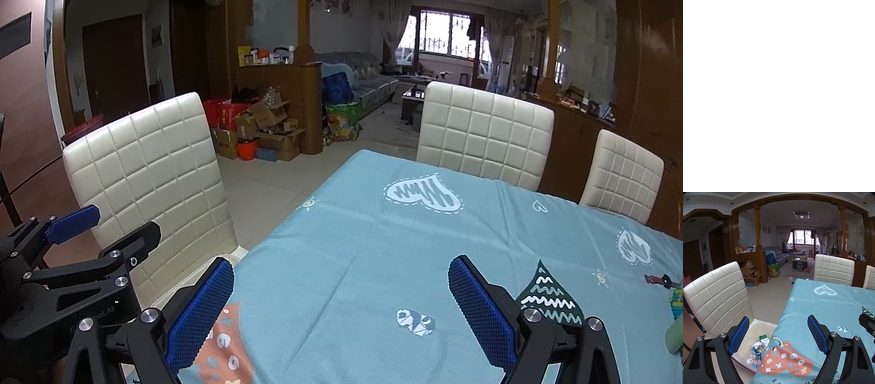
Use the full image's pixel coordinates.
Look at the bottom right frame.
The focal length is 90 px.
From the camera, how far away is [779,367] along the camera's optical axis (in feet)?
0.587

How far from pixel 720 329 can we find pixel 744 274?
202.6cm

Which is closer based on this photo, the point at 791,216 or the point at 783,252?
the point at 791,216

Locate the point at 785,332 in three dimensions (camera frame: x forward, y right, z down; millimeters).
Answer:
(293, 23, 159)

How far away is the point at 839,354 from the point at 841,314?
0.397 m

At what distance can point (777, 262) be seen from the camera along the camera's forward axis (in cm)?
301.1

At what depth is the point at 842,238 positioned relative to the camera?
146.9 cm

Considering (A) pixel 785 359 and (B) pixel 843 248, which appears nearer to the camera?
(A) pixel 785 359

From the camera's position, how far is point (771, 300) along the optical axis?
5.845 ft

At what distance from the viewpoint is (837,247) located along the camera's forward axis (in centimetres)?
341.8

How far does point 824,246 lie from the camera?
468.7 centimetres

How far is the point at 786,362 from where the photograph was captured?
7.62 inches

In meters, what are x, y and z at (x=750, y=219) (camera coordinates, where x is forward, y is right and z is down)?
(2.069, -0.866, -2.074)

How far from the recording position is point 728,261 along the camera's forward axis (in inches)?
93.32

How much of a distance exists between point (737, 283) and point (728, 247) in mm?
2323

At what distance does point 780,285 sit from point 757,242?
1.269m

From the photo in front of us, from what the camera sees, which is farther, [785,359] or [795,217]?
[795,217]
